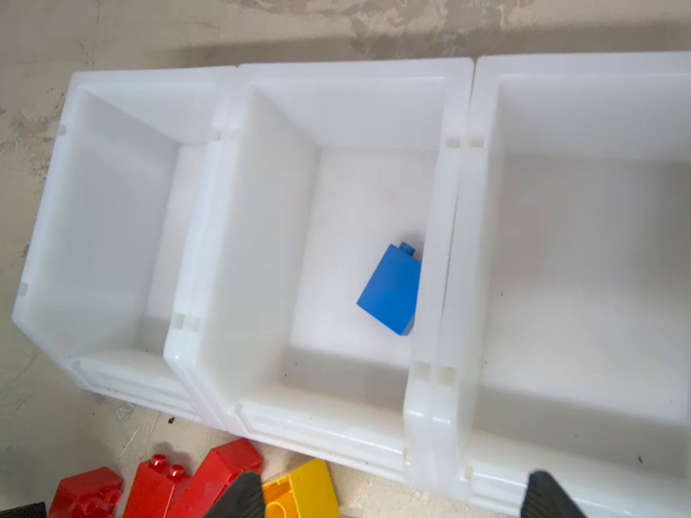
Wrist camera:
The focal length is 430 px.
Measured in 3D, the distance from pixel <185, 30> to pixel <371, 413> is 318 mm.
In camera coordinates, pixel <185, 30> has a depth of 365 mm.
Between pixel <346, 383> and pixel <565, 153>, the nearer to the camera turns out to be pixel <565, 153>.
